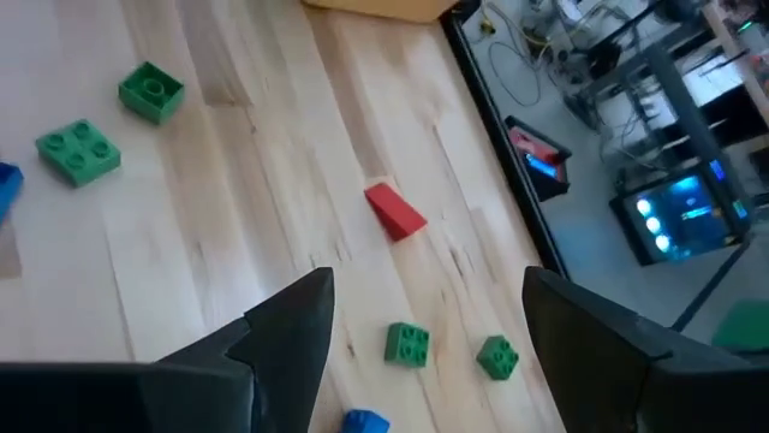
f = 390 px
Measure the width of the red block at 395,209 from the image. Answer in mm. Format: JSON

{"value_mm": 32}

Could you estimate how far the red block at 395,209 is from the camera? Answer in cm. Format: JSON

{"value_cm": 38.8}

